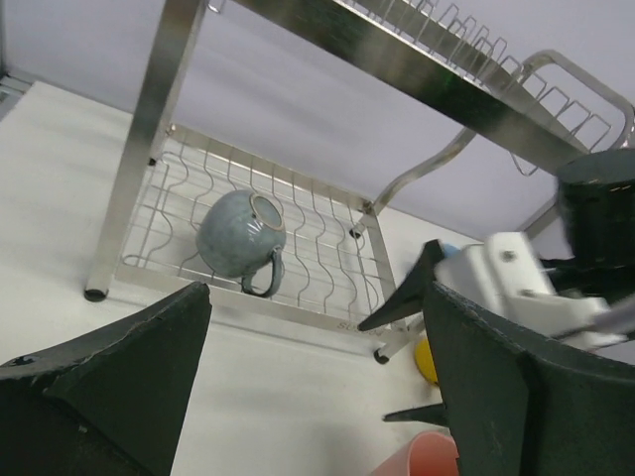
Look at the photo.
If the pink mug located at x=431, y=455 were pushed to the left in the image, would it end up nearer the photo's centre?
Yes.
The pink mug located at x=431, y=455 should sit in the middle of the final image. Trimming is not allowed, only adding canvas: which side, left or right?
Right.
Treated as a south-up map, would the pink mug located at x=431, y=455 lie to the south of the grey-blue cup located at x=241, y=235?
No.
